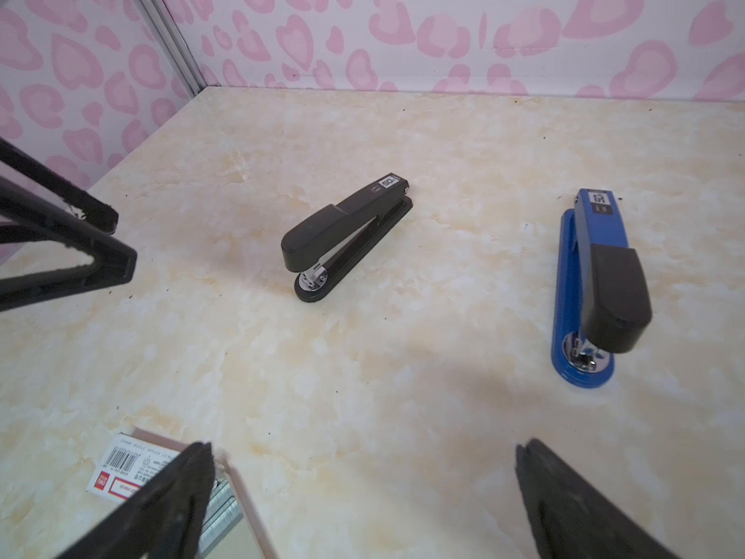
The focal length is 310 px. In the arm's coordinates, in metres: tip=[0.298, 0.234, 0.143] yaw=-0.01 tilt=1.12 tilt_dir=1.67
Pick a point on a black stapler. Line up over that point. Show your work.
Black stapler: pixel (376, 206)
Spot straight below the gripper: (406, 495)
Error right in the image ≈ -0.004 m
Error up in the image ≈ 0.216 m
Image right, in the arm's axes = (cos(yaw), sin(yaw)) = (cos(-0.01), sin(-0.01)) = (1.000, -0.010)
Image up, in the arm's axes = (-sin(yaw), cos(yaw)) = (0.010, 1.000)
Move = error right × image right + error up × image up = -0.004 × (1.000, -0.010) + 0.216 × (0.010, 1.000) = (-0.002, 0.216) m
New position = tip + move = (0.298, 0.234) + (-0.002, 0.216) = (0.296, 0.450) m
Length of the move = √((-0.002)² + 0.216²) = 0.216 m
Already lined up (within 0.02 m)? 0.216 ≥ 0.02, so no
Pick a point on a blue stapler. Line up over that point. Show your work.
Blue stapler: pixel (603, 305)
Spot straight below the gripper: (406, 495)
Error right in the image ≈ 0.125 m
Error up in the image ≈ 0.077 m
Image right, in the arm's axes = (cos(yaw), sin(yaw)) = (cos(-0.01), sin(-0.01)) = (1.000, -0.010)
Image up, in the arm's axes = (-sin(yaw), cos(yaw)) = (0.010, 1.000)
Move = error right × image right + error up × image up = 0.125 × (1.000, -0.010) + 0.077 × (0.010, 1.000) = (0.126, 0.076) m
New position = tip + move = (0.298, 0.234) + (0.126, 0.076) = (0.424, 0.310) m
Length of the move = √(0.126² + 0.076²) = 0.147 m
Already lined up (within 0.02 m)? 0.147 ≥ 0.02, so no
